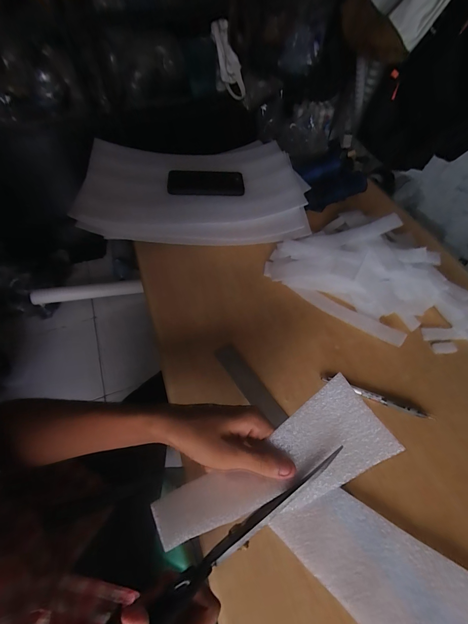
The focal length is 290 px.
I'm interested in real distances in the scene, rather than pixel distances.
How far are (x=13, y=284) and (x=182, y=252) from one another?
3.710 feet

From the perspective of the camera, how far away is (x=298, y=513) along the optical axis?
0.32m

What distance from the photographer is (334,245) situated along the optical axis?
0.50 m

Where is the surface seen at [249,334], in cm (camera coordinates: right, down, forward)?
(2.4, 3.5, 45.5)

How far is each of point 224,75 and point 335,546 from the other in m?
1.43

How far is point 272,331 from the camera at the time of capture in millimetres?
461

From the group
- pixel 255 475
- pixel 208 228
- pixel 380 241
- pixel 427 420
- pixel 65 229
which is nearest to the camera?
pixel 255 475

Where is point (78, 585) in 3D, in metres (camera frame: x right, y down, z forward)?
(-0.174, 0.307, 0.328)

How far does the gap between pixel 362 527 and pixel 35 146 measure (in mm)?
1416

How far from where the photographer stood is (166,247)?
1.722ft

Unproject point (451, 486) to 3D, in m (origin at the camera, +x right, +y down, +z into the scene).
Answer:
(0.256, 0.205, 0.345)

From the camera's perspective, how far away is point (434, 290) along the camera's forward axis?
463 millimetres

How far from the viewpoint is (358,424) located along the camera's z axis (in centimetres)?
24.5

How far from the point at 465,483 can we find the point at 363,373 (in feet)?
0.53

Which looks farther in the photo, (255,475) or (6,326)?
(6,326)

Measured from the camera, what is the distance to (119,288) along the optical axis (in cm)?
136.6

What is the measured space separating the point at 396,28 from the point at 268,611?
1216mm

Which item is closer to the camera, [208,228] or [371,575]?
[371,575]

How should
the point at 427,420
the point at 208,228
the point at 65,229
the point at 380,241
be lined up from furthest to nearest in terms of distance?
the point at 65,229 > the point at 208,228 > the point at 380,241 > the point at 427,420

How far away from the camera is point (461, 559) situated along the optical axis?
0.30 m

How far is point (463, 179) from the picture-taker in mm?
1025

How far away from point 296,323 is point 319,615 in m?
0.33

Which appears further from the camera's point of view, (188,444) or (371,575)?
(371,575)
